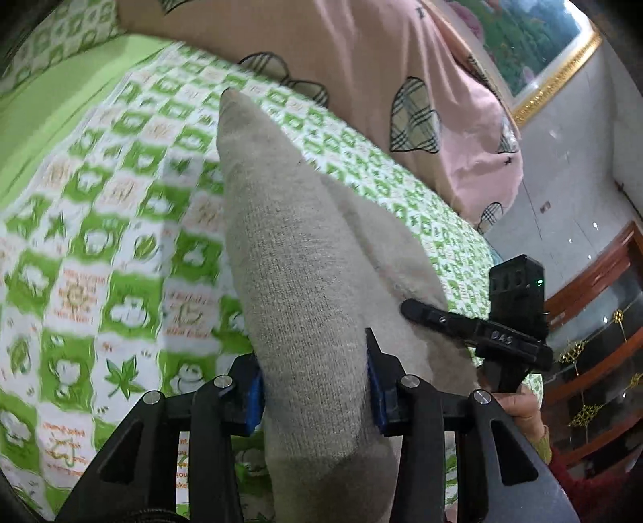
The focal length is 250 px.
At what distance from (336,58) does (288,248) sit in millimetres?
454

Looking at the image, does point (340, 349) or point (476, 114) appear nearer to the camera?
point (340, 349)

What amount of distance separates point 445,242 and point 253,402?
54.7 centimetres

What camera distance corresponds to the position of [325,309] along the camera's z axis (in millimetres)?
92

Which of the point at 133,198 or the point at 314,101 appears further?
the point at 314,101

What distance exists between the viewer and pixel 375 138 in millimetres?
513

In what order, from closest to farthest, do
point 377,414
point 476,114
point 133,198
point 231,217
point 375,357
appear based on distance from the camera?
point 377,414 → point 375,357 → point 231,217 → point 133,198 → point 476,114

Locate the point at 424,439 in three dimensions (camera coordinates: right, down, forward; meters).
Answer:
(0.029, 0.045, 0.050)

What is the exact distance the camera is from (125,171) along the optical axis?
0.157 m

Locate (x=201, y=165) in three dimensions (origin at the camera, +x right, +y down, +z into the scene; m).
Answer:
(-0.116, -0.104, 0.215)

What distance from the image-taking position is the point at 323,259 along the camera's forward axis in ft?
0.339

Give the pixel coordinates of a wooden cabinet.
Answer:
(594, 345)

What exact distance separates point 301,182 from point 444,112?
582 millimetres

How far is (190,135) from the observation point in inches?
8.69

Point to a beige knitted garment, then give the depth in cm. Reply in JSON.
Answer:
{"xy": [289, 257], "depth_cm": 10.2}

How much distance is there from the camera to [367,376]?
8.6 cm

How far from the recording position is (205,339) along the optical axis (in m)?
0.146

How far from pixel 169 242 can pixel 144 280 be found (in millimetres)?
37

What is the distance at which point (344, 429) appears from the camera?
0.075 metres
